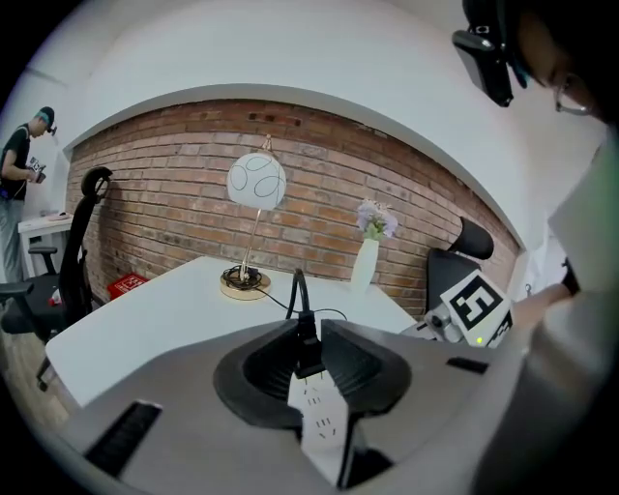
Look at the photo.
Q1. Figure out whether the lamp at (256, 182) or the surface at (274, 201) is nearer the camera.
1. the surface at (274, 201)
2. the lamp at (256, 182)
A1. 2

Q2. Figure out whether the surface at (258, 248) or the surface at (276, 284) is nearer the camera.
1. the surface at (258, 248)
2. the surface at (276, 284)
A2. 2

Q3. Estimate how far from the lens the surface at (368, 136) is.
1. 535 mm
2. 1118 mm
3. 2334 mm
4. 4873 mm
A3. 1

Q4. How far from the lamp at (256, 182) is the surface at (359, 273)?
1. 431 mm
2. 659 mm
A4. 1

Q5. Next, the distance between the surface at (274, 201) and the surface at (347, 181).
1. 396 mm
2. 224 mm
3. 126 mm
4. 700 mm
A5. 1

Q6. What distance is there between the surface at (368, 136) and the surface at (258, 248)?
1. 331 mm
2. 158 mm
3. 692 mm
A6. 3

